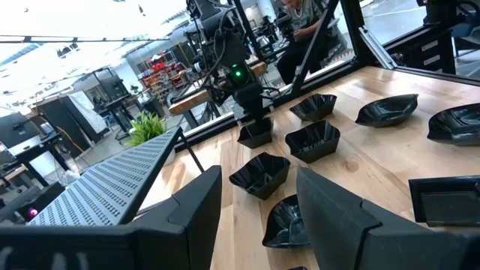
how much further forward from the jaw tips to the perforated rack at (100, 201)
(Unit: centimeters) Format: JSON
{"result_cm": 17.8}
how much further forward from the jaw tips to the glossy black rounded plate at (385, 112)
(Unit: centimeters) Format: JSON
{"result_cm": 31.1}
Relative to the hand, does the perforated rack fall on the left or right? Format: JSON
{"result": "left"}
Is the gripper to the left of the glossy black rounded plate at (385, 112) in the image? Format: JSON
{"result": true}
